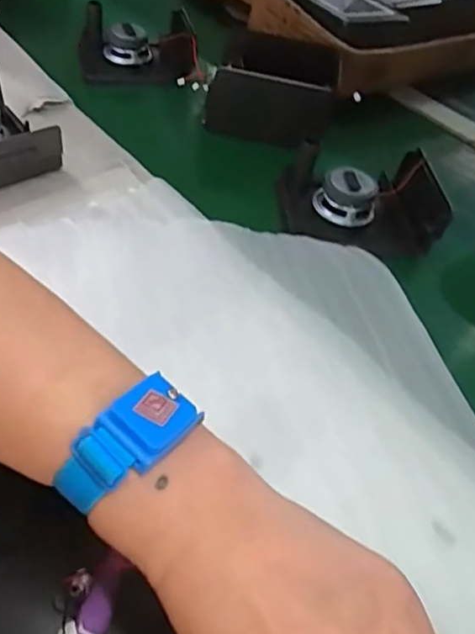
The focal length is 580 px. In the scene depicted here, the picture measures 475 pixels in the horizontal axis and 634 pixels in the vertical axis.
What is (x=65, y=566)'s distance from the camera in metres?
0.340

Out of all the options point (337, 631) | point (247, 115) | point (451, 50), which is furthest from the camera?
point (451, 50)

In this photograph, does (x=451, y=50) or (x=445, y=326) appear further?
(x=451, y=50)

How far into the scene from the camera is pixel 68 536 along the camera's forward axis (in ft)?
1.119

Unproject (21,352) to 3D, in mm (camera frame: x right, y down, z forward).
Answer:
(-85, 14, 224)

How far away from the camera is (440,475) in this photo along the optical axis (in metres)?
0.425

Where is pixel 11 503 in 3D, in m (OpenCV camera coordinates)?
(-0.131, 0.108, 0.332)

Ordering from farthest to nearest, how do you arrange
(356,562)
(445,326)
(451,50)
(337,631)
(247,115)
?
(451,50)
(247,115)
(445,326)
(356,562)
(337,631)

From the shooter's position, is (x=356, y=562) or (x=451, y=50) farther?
(x=451, y=50)

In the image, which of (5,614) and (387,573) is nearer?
(387,573)

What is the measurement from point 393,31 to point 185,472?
2.325 feet

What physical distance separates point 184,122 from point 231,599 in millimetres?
592

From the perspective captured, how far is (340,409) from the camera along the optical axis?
0.457 metres

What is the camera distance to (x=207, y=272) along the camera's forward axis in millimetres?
508

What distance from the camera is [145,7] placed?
1.166 metres

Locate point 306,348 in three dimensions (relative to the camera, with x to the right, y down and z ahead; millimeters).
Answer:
(56, 25, 483)

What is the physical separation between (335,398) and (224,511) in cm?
25.2

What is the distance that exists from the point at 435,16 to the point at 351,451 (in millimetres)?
653

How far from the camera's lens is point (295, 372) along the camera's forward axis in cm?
47.4

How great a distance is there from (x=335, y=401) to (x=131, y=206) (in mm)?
261

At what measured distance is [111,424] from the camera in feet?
0.715

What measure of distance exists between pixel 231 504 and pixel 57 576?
172 mm

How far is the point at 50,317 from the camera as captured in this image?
244mm
